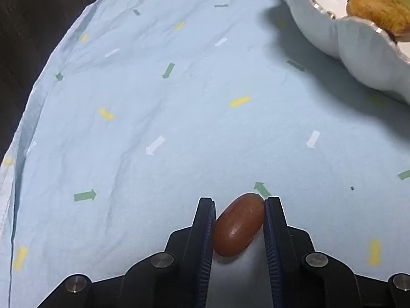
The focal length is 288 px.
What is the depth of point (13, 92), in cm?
36.3
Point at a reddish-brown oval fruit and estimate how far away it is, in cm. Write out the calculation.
Position in the image: (238, 230)
Endpoints: (220, 213), (254, 239)
Size in the image = √((254 - 220)² + (239 - 213)²) = 43 px
True size ≈ 1.8 cm
Distance from the camera = focal length · true size / size in the image = 288 · 1.8 / 43 = 12.1 cm
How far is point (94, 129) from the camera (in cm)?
17.5
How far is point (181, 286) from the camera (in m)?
0.07
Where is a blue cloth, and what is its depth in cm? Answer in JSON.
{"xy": [158, 96], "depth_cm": 19.5}
